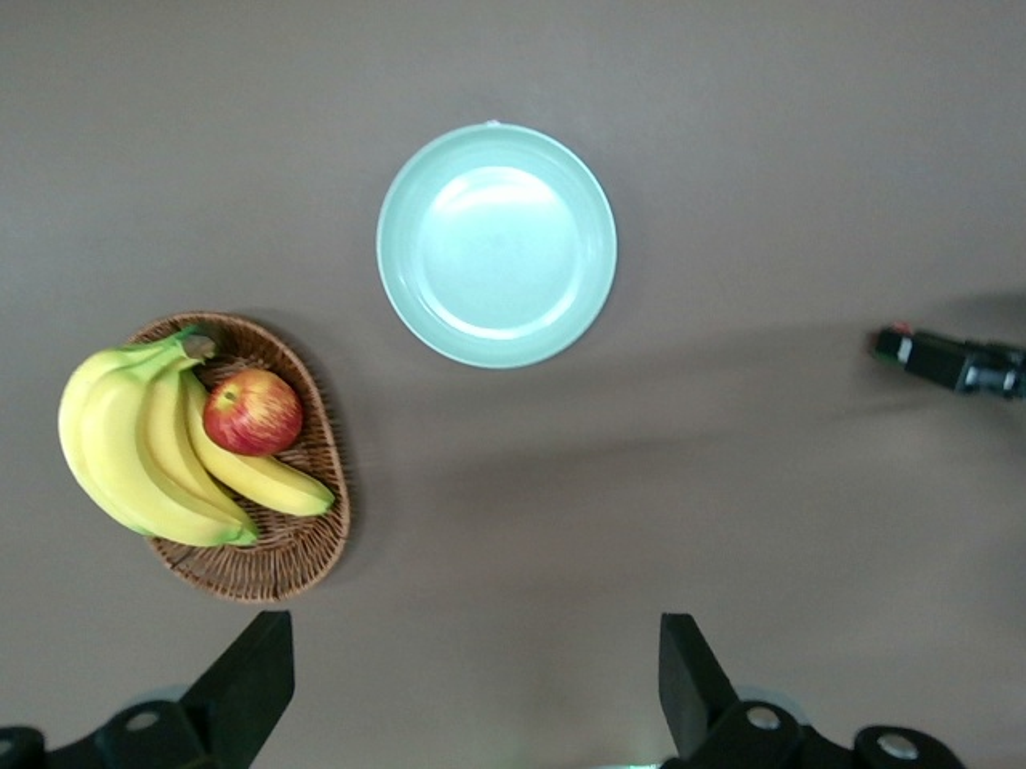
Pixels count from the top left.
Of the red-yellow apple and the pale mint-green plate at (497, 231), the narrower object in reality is the red-yellow apple.
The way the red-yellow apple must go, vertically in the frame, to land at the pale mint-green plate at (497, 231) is up.
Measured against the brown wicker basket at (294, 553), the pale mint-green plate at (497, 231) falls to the right in the image.
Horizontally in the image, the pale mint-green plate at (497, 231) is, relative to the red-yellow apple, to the right.
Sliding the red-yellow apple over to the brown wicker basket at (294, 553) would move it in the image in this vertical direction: down.
